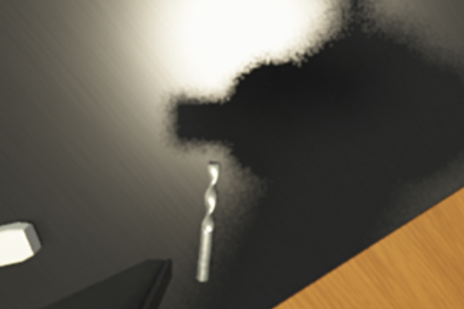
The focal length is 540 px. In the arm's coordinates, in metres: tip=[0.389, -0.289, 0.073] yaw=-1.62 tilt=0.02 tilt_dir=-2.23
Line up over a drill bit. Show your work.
Drill bit: pixel (208, 224)
Going straight down, the gripper lands at: (306, 148)
Error right in the image ≈ -0.044 m
Error up in the image ≈ -0.037 m
Image right, in the arm's axes = (cos(yaw), sin(yaw)) = (cos(-1.62), sin(-1.62)) = (-0.049, -0.999)
Image up, in the arm's axes = (-sin(yaw), cos(yaw)) = (0.999, -0.049)
Move = error right × image right + error up × image up = -0.044 × (-0.049, -0.999) + (-0.037) × (0.999, -0.049) = (-0.035, 0.046) m
New position = tip + move = (0.389, -0.289) + (-0.035, 0.046) = (0.354, -0.243) m
Distance to move = √((-0.035)² + 0.046²) = 0.058 m
Lined up already (within 0.02 m)? 0.058 ≥ 0.02, so no
